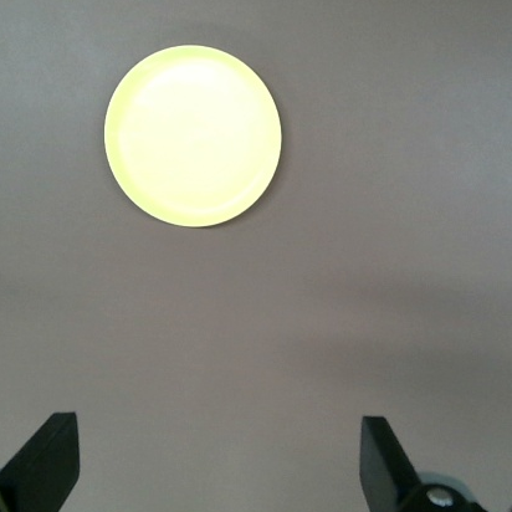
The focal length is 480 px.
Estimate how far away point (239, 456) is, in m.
0.590
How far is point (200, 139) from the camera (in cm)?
51.5
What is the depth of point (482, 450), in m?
0.577
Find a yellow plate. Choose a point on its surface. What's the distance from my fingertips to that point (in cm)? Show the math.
Where the fingertips would meet: at (225, 428), depth ~ 16.4 cm
Yellow plate: at (193, 133), depth ~ 51.4 cm
Forward = object depth - fingertip depth = 51.4 - 16.4 = 35.0 cm
Right of the fingertips ~ -5.7 cm
Down from the fingertips ~ -18.7 cm
Straight-line distance = sqrt(forward**2 + right**2 + down**2) = sqrt(35.0**2 + (-5.7)**2 + (-18.7)**2) = 40.1 cm
